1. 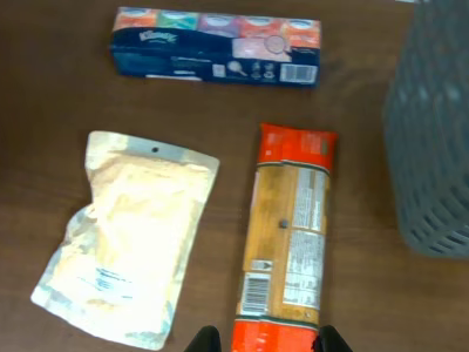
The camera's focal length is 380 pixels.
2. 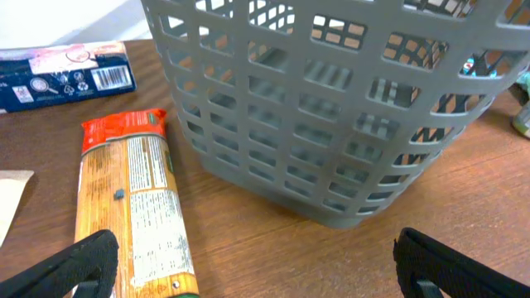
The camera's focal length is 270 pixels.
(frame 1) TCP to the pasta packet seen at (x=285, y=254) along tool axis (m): 0.276
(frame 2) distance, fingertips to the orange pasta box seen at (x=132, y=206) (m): 0.177
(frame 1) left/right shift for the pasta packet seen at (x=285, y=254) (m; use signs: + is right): +0.002
